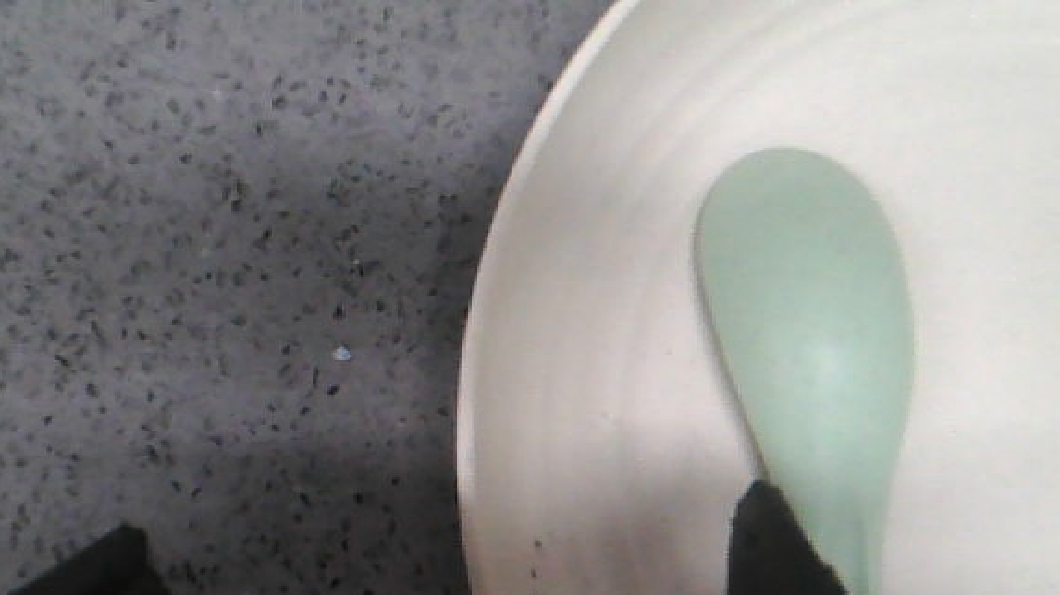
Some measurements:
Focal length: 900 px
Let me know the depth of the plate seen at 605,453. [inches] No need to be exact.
7 in.
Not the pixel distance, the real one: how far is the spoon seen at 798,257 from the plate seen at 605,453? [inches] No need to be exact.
2 in.
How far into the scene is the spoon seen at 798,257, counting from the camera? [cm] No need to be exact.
16 cm.
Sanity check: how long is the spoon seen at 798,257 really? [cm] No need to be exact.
8 cm.
